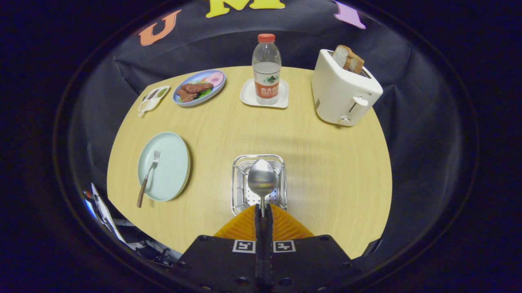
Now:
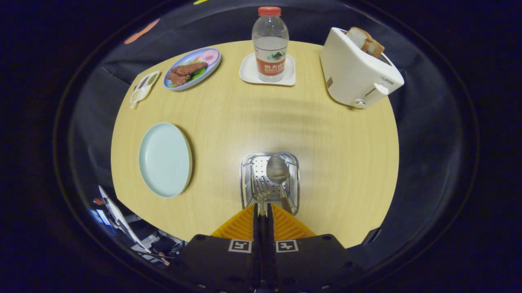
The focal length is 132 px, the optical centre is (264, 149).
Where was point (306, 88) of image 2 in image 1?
[297, 110]
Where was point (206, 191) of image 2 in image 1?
[199, 199]
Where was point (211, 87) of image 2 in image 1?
[214, 106]
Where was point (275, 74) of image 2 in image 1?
[270, 97]
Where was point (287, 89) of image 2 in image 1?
[281, 111]
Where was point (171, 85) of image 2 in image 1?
[179, 100]
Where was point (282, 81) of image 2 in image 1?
[276, 104]
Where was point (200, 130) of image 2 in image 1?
[201, 143]
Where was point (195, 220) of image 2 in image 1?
[184, 227]
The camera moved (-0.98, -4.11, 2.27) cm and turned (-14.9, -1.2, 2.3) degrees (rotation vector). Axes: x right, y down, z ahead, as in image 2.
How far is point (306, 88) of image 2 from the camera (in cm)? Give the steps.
In image 1: (297, 110)
Lens distortion: too large to triangulate
Depth by eye ≈ 27.5 cm
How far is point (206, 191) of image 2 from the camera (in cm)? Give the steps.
In image 1: (199, 199)
Lens distortion: too large to triangulate
Depth by eye ≈ 26.2 cm
